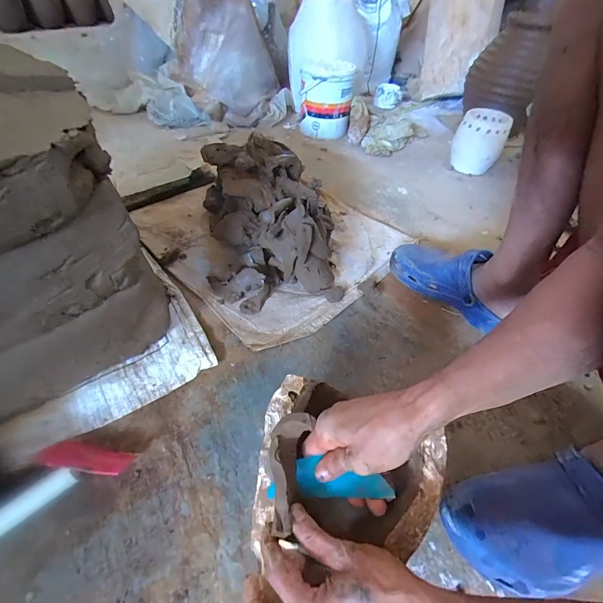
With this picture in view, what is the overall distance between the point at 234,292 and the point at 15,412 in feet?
1.138

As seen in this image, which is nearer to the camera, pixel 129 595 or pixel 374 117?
pixel 129 595

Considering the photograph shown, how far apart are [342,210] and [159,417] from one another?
2.003 ft

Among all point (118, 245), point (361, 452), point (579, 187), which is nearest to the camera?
point (361, 452)

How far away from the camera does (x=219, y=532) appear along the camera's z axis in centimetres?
37.5

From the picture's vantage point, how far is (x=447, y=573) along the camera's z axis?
1.181ft

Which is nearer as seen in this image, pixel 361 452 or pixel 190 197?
pixel 361 452

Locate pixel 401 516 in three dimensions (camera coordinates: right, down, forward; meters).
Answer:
(0.097, 0.209, 0.322)

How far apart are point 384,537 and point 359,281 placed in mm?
426

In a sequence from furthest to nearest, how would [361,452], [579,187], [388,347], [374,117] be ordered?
[374,117], [388,347], [579,187], [361,452]

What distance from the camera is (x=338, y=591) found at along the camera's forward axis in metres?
0.247

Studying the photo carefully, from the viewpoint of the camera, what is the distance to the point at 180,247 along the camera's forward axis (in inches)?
27.59

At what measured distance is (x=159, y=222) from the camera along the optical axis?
765 millimetres

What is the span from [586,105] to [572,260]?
0.214m

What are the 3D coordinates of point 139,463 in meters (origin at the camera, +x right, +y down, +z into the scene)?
(-0.204, 0.204, 0.419)

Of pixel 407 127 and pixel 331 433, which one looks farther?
pixel 407 127

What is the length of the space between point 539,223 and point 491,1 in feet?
4.383

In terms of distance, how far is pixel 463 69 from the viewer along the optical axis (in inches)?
52.77

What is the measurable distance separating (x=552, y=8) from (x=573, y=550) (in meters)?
1.483

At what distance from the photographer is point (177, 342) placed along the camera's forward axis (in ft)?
1.764

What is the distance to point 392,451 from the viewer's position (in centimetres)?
29.1

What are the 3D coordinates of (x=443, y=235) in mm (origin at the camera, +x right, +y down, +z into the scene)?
(333, -154, 779)

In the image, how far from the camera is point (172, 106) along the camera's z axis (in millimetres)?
1159
